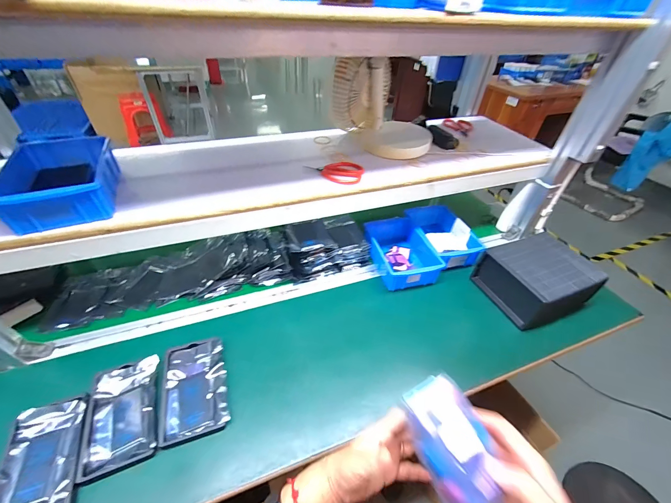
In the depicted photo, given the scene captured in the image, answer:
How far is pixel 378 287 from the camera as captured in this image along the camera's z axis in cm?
68.9

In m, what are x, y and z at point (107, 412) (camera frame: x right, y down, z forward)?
(-0.352, 0.250, 0.445)

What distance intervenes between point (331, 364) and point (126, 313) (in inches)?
17.01

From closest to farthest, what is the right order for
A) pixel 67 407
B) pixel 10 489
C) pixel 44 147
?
pixel 10 489 < pixel 67 407 < pixel 44 147

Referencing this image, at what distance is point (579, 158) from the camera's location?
63.6 centimetres

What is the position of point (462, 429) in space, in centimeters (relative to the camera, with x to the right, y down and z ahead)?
(13.1, 18.3, 29.6)

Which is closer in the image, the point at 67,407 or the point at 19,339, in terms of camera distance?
the point at 67,407

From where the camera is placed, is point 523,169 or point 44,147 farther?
point 523,169

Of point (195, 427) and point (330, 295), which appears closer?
point (195, 427)

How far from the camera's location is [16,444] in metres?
0.408

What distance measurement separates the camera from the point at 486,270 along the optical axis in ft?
2.202

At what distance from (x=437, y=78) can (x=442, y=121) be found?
0.144 metres

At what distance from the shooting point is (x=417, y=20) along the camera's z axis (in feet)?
1.223

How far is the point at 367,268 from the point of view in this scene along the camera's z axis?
2.360 ft

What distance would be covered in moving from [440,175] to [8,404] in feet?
2.823

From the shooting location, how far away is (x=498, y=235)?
33.11 inches

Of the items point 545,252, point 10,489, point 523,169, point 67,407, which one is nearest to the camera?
point 10,489

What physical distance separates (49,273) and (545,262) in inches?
41.92

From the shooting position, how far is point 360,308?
66.5 centimetres

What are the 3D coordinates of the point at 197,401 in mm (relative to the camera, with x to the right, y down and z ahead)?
(-225, 244, 468)

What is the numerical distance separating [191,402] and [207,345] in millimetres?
94

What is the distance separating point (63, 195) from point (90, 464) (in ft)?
1.216

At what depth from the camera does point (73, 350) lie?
1.753 feet
